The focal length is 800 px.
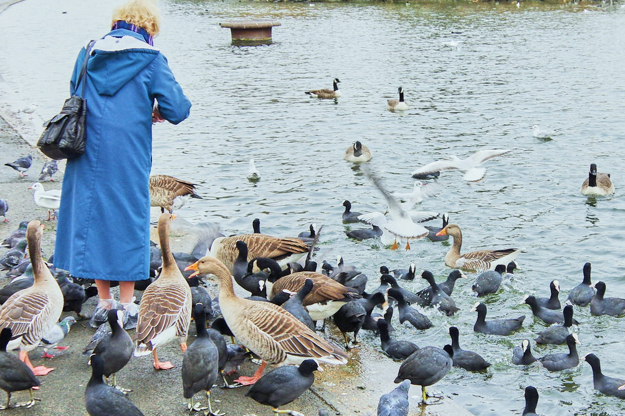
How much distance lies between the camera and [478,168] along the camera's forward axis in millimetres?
15335

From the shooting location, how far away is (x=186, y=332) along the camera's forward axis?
21.7 feet

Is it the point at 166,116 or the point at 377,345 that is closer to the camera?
the point at 166,116

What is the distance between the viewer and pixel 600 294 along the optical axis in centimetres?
953

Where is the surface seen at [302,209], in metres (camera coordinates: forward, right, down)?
(13.70, -0.17, 0.03)

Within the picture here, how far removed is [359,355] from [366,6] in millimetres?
51727

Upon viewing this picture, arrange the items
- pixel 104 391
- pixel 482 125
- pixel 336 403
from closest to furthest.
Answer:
pixel 104 391 → pixel 336 403 → pixel 482 125

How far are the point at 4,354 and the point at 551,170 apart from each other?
12.9m

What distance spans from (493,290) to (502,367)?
6.43 ft

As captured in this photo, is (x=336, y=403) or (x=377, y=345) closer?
(x=336, y=403)

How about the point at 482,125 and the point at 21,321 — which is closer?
the point at 21,321

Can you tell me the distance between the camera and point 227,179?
608 inches

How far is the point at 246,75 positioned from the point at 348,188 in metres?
14.2

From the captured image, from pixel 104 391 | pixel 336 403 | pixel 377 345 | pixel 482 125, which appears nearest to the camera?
pixel 104 391

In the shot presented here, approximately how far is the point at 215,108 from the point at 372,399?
17.3 meters

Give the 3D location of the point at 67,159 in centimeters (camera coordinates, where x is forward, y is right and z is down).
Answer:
(651, -198, -38)

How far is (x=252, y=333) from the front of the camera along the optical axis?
641 centimetres

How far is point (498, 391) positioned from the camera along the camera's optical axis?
25.3 feet

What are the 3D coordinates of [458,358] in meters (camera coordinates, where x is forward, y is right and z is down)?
(8.00, 1.47, 1.51)

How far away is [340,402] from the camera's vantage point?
238 inches

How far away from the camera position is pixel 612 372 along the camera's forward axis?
808 centimetres

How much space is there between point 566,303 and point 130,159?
19.1 ft

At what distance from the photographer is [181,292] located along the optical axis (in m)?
6.65
